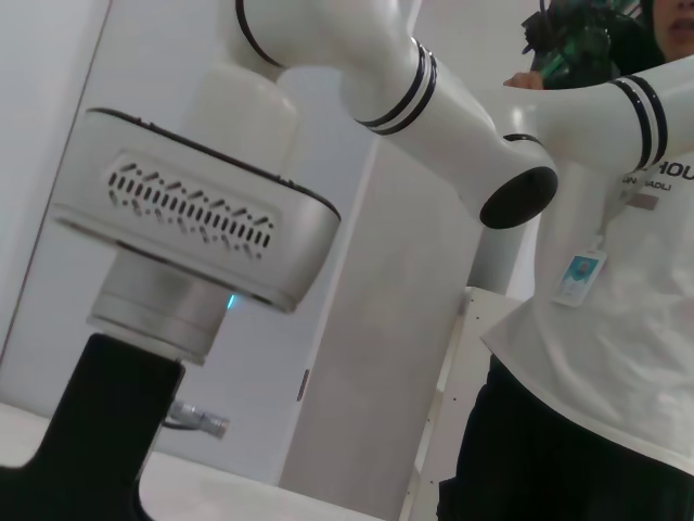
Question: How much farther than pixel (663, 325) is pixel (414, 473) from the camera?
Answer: roughly 3.2 feet

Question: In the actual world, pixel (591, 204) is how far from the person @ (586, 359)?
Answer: roughly 0.8 feet

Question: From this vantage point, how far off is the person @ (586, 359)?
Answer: roughly 3.4 feet

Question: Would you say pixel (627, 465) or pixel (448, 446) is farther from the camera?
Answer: pixel (448, 446)

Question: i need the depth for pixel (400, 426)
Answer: roughly 6.3 feet

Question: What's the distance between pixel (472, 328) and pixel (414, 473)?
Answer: roughly 1.5 feet

